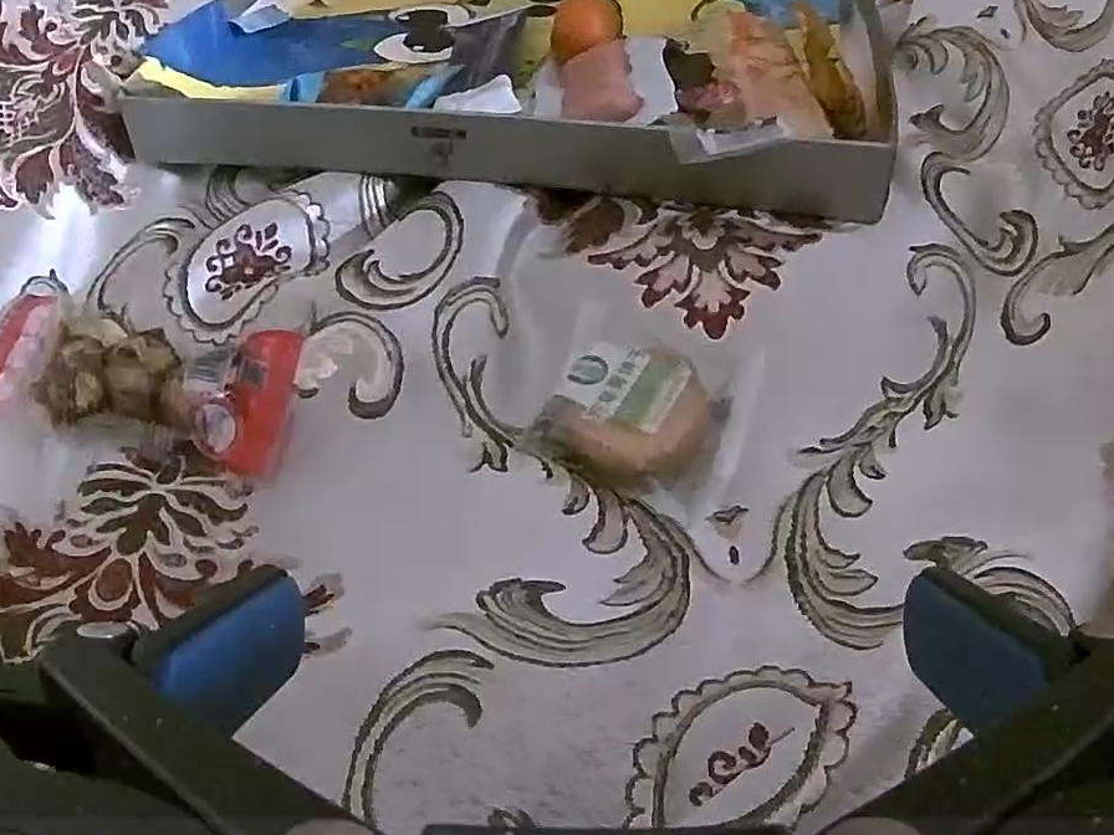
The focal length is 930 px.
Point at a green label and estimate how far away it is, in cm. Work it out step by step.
Position in the image: (612, 383)
Edge pixels: (568, 367), (677, 399)
Apparent size = sqrt((677 - 568)^2 + (399 - 367)^2) = 114 px
True size ≈ 3.9 cm
Depth = focal length * true size / apparent size = 930 * 3.9 / 114 = 31.8 cm
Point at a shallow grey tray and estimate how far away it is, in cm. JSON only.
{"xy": [507, 155], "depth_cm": 36.9}
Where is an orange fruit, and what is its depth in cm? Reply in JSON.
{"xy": [582, 25], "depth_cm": 41.6}
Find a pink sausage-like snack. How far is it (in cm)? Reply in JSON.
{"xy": [607, 81], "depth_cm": 38.7}
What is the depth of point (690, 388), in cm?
30.6
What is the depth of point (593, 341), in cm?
33.7
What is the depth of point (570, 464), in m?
0.315
